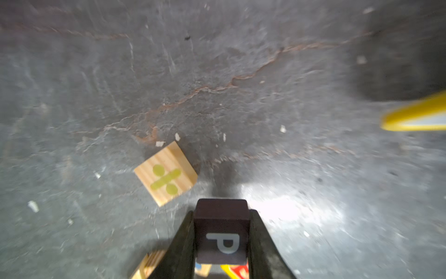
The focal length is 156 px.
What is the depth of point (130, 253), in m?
0.14
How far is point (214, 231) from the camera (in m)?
0.08
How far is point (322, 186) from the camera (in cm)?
11.0
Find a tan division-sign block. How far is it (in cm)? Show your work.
Location: (166, 173)
Endpoints: (153, 155), (181, 194)
Apparent size = sqrt((181 - 153)^2 + (194 - 155)^2) = 48 px
Actual size: about 3.0 cm
Distance from the camera = focal length * actual size / apparent size = 156 * 3.0 / 48 = 9.8 cm
